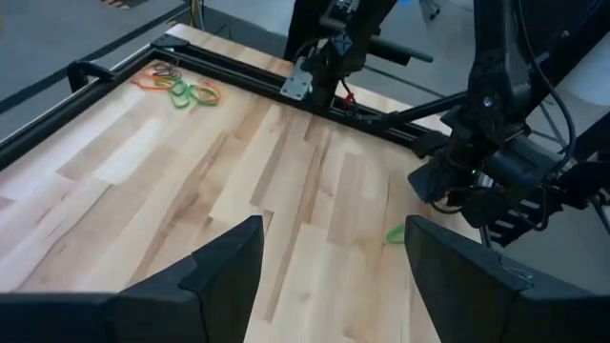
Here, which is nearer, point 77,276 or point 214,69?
point 77,276

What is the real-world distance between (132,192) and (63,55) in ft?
6.894

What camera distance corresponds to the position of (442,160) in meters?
0.491

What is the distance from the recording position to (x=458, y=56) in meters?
3.344

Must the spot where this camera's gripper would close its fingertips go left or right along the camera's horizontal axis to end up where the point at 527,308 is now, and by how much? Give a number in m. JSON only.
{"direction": "right", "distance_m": 0.029}

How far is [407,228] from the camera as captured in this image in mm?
107

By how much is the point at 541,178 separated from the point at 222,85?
0.585 m

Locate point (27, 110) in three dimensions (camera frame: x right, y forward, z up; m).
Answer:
(-1.439, 1.565, 0.327)

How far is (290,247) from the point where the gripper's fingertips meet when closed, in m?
0.346

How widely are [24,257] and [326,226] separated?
1.237 ft

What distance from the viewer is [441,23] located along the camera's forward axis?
3954 mm

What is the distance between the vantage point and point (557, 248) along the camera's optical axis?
63.78 inches

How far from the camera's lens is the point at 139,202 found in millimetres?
429

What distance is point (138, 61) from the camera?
61.6 cm

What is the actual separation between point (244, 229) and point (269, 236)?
0.363 m

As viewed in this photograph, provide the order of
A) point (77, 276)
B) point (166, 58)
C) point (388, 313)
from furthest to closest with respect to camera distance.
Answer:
point (166, 58) > point (388, 313) > point (77, 276)

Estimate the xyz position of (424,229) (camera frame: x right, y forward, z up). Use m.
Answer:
(0.035, 0.092, -0.016)

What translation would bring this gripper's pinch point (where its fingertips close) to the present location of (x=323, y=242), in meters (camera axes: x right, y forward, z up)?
(0.014, 0.352, -0.082)

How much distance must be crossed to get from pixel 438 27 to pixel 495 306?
450.7cm

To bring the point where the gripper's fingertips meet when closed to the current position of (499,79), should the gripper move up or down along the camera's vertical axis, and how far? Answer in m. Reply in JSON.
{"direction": "up", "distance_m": 0.137}

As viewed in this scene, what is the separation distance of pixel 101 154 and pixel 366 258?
1.415ft

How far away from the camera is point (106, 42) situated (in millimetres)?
2115

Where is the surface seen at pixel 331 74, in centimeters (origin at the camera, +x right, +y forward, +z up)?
(4.6, 59.8, 19.4)

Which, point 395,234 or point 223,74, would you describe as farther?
point 223,74

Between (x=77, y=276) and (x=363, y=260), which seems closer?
(x=77, y=276)

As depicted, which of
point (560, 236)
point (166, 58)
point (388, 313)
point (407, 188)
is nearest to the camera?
point (388, 313)

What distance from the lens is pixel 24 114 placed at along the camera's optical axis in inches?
60.77
